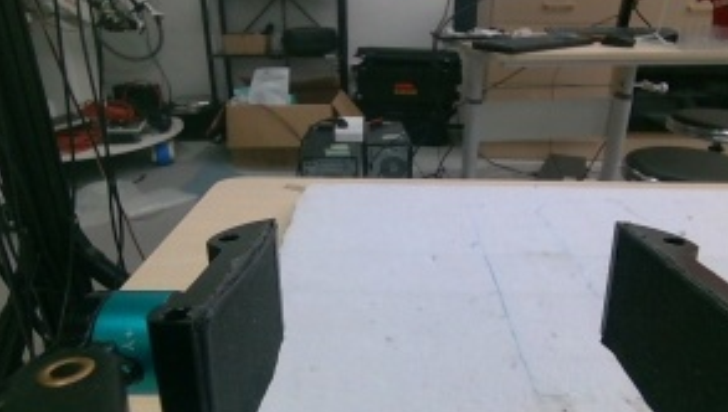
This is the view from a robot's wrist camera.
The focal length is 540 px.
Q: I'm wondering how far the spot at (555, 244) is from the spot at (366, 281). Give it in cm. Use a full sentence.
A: distance from the spot at (366, 281) to the spot at (555, 244) is roughly 15.4cm
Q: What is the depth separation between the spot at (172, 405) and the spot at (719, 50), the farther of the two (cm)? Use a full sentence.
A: The difference in camera distance, the spot at (719, 50) minus the spot at (172, 405), is 148.6cm.
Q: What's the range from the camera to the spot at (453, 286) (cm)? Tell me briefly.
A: The spot at (453, 286) lies at roughly 33.7cm from the camera.
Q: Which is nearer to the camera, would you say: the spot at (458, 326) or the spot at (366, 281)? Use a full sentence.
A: Of the spot at (366, 281) and the spot at (458, 326), the one nearer the lens is the spot at (458, 326).
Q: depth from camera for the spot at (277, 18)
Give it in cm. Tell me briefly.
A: Measured from the camera, the spot at (277, 18) is 313.5cm away.
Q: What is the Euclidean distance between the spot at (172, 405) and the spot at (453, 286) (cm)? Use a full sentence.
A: The spot at (453, 286) lies at a distance from the spot at (172, 405) of about 27.3cm.
